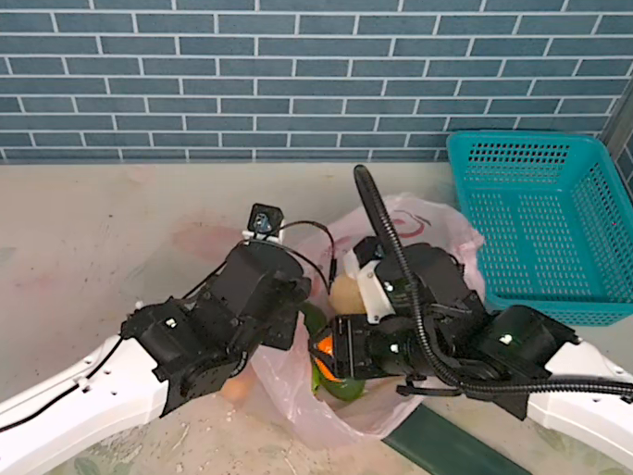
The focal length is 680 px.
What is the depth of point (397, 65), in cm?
111.7
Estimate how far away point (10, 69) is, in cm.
112.5
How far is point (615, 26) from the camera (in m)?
1.06
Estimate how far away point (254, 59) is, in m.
1.11
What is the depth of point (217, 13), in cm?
105.0
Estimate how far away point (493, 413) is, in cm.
94.1
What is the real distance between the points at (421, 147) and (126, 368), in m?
0.88
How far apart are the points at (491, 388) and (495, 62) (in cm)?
72.5
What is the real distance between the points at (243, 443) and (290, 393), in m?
0.20
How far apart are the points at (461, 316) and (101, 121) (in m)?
0.81
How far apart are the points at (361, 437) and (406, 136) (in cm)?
65.1
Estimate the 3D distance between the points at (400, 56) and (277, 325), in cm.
58.4
